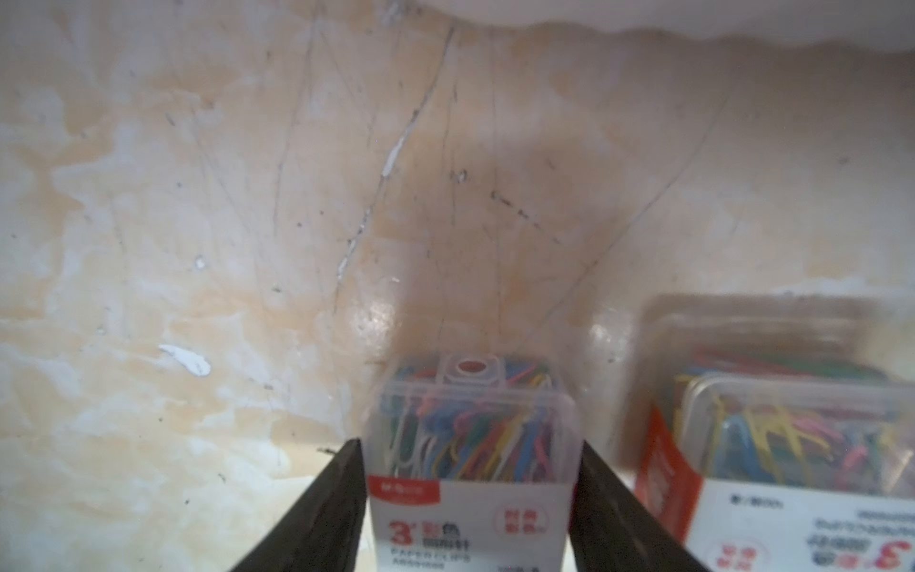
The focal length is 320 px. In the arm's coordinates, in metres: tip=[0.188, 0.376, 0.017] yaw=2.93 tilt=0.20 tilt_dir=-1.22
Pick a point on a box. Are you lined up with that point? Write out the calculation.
Box: at (783, 481)
Spot straight below the gripper: (462, 464)
Error right in the image: about 0.072 m
Error up in the image: about 0.017 m, ignoring height (the point only appears below the landing spot because of the viewpoint)
Image right, in the arm's axes = (cos(yaw), sin(yaw)) = (cos(2.93), sin(2.93)) = (-0.978, 0.210)
Image up, in the arm's axes = (-sin(yaw), cos(yaw)) = (-0.210, -0.978)
Move = error right * image right + error up * image up = 0.072 * (-0.978, 0.210) + 0.017 * (-0.210, -0.978) = (-0.074, -0.002) m
Goal = tip + move = (0.188, 0.376) + (-0.074, -0.002) = (0.114, 0.374) m
Length of the move = sqrt((-0.074)^2 + (-0.002)^2) = 0.074 m
Lined up (within 0.02 m)? 0.074 >= 0.02, so no
